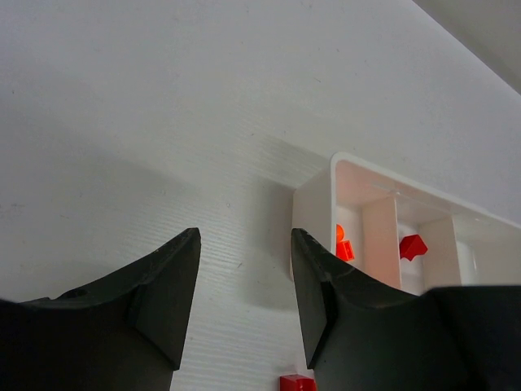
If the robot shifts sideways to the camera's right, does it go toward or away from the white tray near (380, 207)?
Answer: Toward
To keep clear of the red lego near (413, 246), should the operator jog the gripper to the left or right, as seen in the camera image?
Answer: Left
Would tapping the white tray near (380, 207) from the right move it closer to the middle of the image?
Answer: Yes
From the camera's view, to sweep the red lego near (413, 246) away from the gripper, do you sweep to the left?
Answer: No
